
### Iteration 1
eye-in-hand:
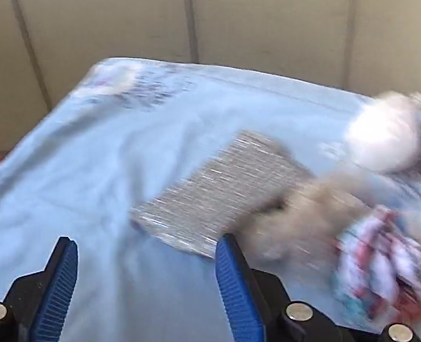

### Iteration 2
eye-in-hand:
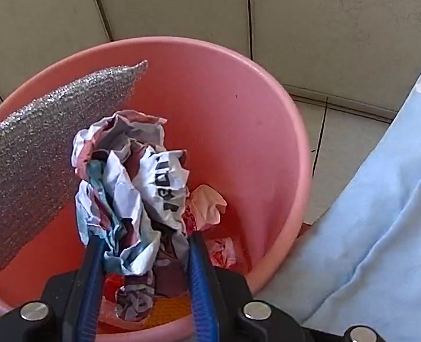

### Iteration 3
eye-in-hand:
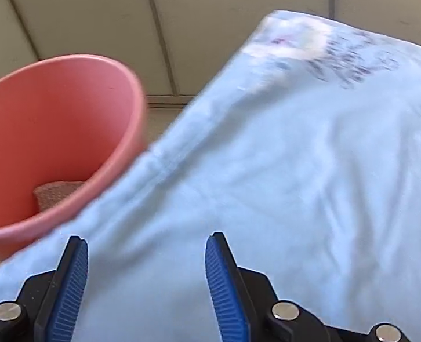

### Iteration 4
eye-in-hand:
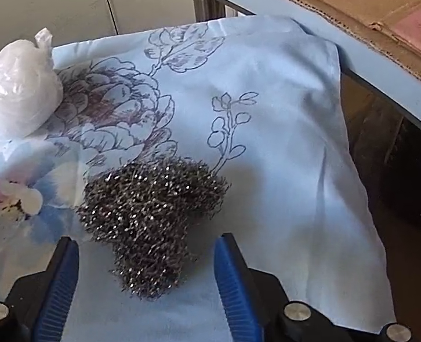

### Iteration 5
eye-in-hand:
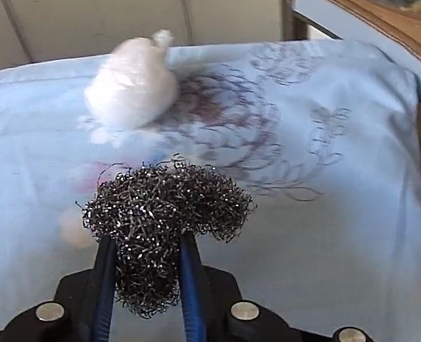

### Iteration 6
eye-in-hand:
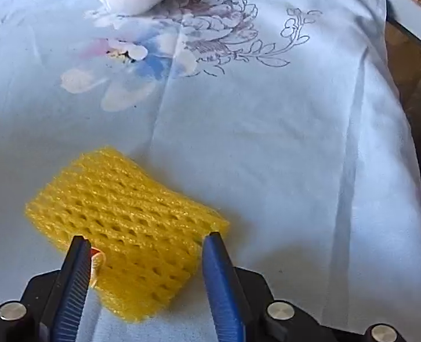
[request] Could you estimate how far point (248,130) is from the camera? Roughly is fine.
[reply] Approx. 0.20 m
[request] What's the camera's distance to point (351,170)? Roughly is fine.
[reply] Approx. 0.17 m
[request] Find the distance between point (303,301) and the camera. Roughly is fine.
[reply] Approx. 0.13 m
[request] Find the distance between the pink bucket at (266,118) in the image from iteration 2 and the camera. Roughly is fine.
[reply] Approx. 0.24 m
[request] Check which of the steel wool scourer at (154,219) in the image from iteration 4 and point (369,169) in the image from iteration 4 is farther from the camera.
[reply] Point (369,169) in the image from iteration 4
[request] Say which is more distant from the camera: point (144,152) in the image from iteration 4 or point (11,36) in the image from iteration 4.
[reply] Point (11,36) in the image from iteration 4
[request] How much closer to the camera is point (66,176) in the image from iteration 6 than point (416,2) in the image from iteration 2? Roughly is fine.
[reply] 0.37 m
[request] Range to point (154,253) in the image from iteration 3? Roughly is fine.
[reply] Approx. 0.20 m
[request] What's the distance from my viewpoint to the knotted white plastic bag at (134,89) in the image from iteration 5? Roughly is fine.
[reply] Approx. 0.22 m
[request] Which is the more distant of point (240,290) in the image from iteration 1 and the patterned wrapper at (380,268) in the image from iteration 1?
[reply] The patterned wrapper at (380,268) in the image from iteration 1
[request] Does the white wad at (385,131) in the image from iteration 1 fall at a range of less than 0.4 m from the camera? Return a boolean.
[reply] True
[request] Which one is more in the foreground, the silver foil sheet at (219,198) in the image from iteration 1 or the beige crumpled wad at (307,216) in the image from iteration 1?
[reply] The beige crumpled wad
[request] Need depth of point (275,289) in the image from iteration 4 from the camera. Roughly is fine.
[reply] Approx. 0.10 m
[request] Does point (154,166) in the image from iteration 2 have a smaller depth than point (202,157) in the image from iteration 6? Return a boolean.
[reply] True
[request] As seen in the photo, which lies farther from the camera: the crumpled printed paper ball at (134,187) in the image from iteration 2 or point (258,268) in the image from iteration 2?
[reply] Point (258,268) in the image from iteration 2
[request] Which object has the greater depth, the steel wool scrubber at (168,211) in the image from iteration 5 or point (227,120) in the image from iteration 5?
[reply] Point (227,120) in the image from iteration 5
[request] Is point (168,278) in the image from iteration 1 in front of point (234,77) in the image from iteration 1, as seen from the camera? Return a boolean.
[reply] True
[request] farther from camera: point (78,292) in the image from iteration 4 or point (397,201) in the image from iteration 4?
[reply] Point (397,201) in the image from iteration 4
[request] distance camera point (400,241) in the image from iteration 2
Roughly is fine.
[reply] Approx. 0.16 m
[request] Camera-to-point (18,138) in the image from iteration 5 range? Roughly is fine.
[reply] Approx. 0.27 m
